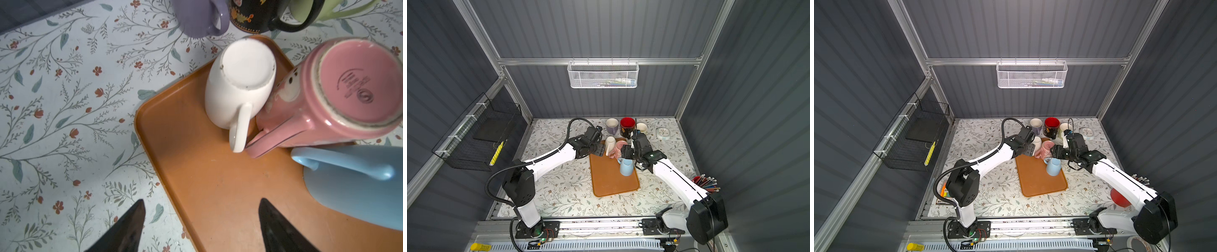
The left/right gap between the gripper fingers and the orange tray at (196,174) measures 6 millimetres to the left.
To aim the arm at the white mug at (238,87), jog it 35 millimetres to the right and 59 millimetres up.
Along the gripper's pointing direction, the white mug at (238,87) lies ahead of the fingertips by 70 millimetres.
